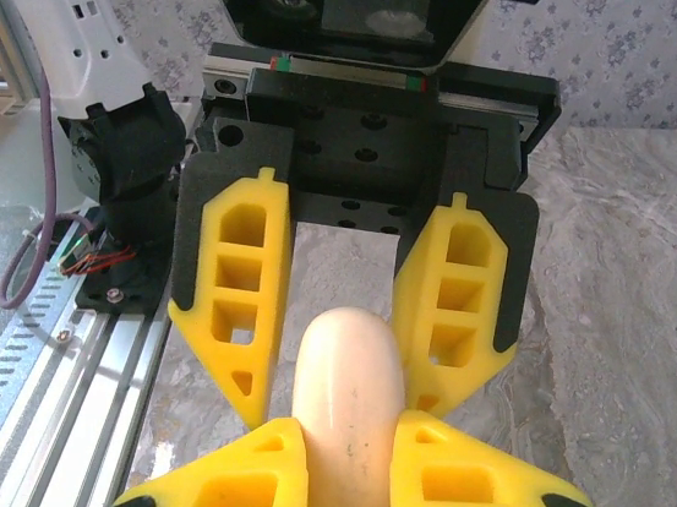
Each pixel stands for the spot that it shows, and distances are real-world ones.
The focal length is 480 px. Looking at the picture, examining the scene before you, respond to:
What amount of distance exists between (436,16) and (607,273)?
44.3 cm

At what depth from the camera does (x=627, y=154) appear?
639 mm

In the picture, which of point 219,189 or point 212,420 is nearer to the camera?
point 219,189

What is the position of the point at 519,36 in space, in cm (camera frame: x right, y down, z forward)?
(24.9, -29.9, 65.7)

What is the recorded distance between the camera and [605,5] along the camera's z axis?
2.072ft

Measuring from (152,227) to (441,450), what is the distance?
1.375ft

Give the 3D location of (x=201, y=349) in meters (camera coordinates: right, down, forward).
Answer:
(-0.032, 0.023, 0.113)

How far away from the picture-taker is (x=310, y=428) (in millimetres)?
86

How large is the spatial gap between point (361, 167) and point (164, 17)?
2.024ft

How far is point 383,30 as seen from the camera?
0.387 ft

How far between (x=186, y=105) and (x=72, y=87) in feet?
1.187

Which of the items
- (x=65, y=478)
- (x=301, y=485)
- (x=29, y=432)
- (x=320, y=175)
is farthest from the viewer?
(x=29, y=432)

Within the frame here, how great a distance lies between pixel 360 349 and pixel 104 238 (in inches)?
17.93

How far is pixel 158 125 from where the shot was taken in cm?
38.9

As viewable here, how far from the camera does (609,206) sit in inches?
21.71

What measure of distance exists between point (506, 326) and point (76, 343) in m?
0.378

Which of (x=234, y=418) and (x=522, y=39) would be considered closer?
(x=234, y=418)

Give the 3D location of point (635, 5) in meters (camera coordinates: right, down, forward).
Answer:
(0.395, -0.329, 0.632)

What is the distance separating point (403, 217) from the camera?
15.8 cm

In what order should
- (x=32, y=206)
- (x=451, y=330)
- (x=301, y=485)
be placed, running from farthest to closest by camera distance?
(x=32, y=206) → (x=451, y=330) → (x=301, y=485)

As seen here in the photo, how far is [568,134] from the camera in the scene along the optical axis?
67.6 centimetres

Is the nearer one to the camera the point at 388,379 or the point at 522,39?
the point at 388,379

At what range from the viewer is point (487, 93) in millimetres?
132
